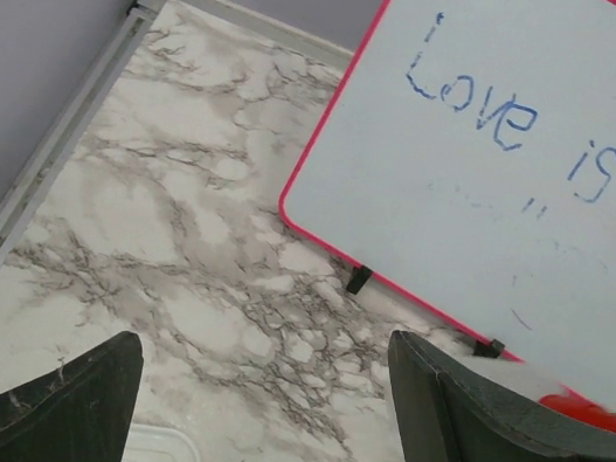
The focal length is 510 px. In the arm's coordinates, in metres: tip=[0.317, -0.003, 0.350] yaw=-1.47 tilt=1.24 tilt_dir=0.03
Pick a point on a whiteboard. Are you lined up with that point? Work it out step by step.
Whiteboard: at (540, 166)
Spot straight below the gripper: (205, 428)
Offset right in the image ≈ 0.269 m
Offset up in the image ≈ 0.211 m
Image right, in the arm's axes = (cos(yaw), sin(yaw)) = (cos(-1.47), sin(-1.47)) = (0.101, -0.995)
Image up, in the arm's axes = (-sin(yaw), cos(yaw)) = (0.995, 0.101)
Move = offset right × image right + offset up × image up = 0.269 × (0.101, -0.995) + 0.211 × (0.995, 0.101) = (0.237, -0.246) m
New position = tip + move = (0.317, -0.003) + (0.237, -0.246) = (0.554, -0.249) m
Length of the move = √(0.237² + (-0.246)²) = 0.342 m
Lined up (within 0.02 m)? 0.342 ≥ 0.02, so no
